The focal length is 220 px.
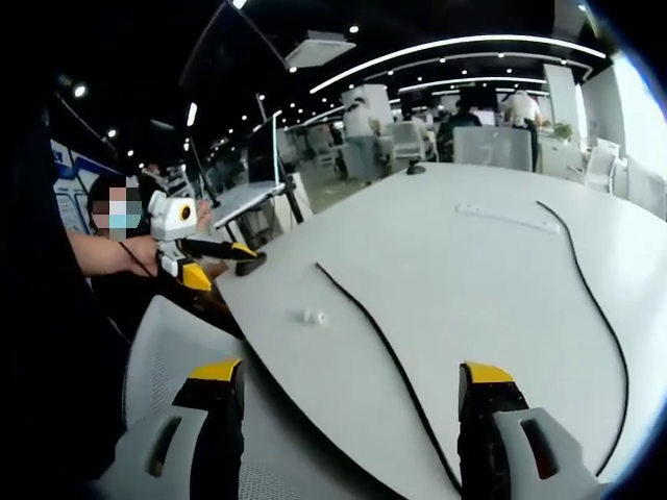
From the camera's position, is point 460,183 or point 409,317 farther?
point 460,183

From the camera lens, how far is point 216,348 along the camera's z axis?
313 mm

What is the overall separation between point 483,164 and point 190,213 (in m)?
1.213

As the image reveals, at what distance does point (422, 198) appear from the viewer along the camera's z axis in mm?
678

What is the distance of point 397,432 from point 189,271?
328mm

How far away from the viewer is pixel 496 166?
84.2 centimetres

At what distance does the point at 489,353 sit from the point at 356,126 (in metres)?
3.799

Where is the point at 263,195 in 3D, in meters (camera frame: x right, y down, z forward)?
(-0.257, -0.203, 0.649)

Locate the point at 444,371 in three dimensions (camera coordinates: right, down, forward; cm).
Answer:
(11.9, 13.3, 21.8)

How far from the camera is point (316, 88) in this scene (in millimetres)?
4009

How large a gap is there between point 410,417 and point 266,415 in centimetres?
18.4

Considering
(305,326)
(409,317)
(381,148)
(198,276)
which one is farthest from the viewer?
(381,148)

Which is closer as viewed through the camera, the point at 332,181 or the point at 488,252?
the point at 488,252

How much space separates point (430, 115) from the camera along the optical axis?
2.893 meters

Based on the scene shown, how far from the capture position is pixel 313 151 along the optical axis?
15.902 feet

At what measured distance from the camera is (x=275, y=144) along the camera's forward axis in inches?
24.17

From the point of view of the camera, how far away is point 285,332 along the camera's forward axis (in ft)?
1.131

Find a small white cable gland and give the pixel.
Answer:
(311, 316)
